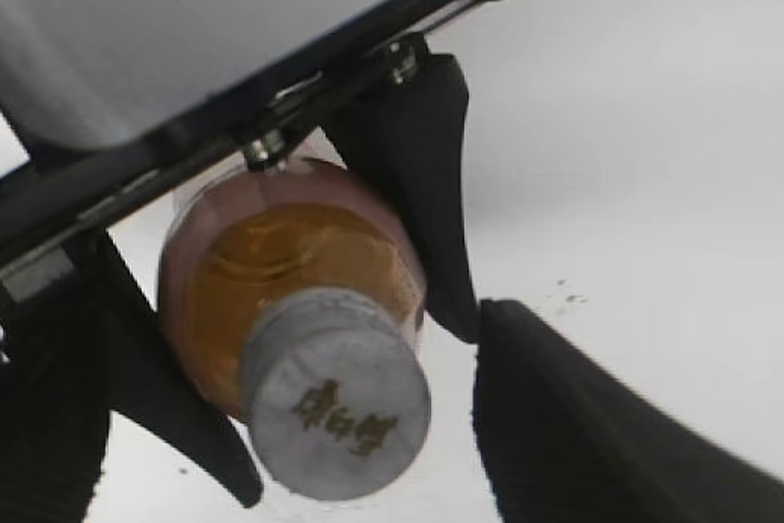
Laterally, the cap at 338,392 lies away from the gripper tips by 0.2 inches right.
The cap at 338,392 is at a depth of 4.4 inches.
